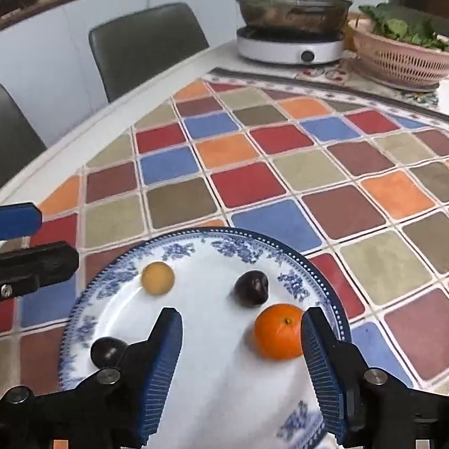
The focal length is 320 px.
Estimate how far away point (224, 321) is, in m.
0.237
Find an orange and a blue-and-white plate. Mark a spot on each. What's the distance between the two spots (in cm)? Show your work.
Orange: at (275, 327), depth ≈ 20.1 cm
Blue-and-white plate: at (240, 417), depth ≈ 18.7 cm
Gap in the image plane ≈ 6.4 cm
Depth gap = 20.1 − 18.7 = 1.4 cm
Distance = √(gap in the image plane² + depth gap²) = √(6.4² + 1.4²) = 6.6 cm
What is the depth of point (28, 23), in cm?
65.7
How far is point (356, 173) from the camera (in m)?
0.355
